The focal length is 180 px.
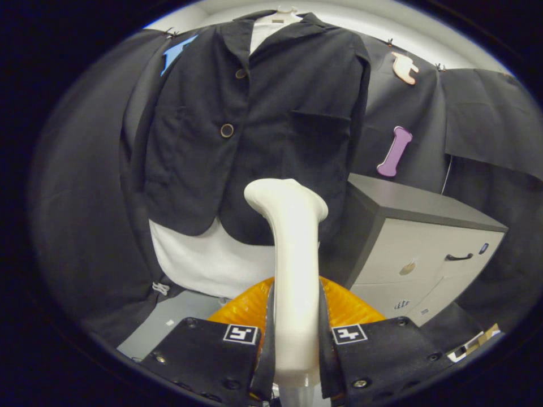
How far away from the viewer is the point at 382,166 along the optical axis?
0.777 meters

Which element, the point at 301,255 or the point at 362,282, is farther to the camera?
the point at 362,282

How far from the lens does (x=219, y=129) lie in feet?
0.856

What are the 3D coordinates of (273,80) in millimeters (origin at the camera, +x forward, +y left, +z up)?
(237, 8, 236)

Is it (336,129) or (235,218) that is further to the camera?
(235,218)

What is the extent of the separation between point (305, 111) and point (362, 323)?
0.305 metres

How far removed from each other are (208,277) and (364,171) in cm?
81.5

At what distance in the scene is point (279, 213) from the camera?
0.146m

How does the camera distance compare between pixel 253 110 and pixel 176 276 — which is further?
pixel 176 276

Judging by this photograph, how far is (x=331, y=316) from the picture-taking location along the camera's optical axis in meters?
0.077

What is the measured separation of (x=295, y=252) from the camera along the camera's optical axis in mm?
124

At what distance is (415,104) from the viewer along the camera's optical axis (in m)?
0.599

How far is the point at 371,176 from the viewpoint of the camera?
2.615 feet

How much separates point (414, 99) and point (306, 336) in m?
1.175

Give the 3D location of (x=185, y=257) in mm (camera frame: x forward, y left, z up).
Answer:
(313, 171, -117)

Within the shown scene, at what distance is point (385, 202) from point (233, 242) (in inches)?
10.19

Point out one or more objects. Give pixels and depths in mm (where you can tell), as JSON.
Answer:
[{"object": "jacket", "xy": [250, 129], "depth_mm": 262}, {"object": "hanger", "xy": [285, 13]}, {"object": "steamer", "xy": [295, 272], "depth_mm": 114}, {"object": "white shirt", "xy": [205, 263], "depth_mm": 315}]

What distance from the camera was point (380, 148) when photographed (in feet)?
2.413
